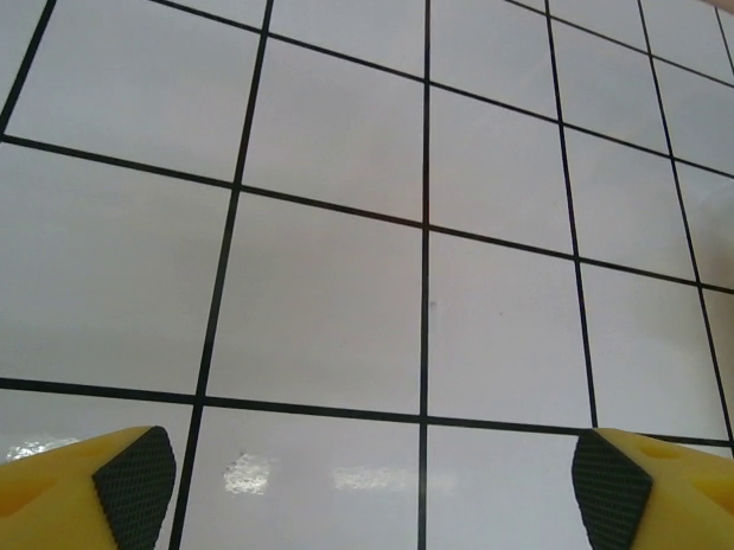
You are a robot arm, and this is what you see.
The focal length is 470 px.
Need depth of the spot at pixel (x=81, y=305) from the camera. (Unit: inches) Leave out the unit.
7.3
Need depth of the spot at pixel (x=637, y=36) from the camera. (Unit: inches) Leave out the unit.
15.1
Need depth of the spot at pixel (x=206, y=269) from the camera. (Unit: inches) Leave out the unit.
8.2
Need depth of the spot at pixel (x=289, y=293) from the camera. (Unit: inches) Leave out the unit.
8.5
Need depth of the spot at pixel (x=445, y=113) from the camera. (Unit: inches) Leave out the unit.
11.2
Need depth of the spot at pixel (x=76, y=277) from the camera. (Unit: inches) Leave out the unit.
7.5
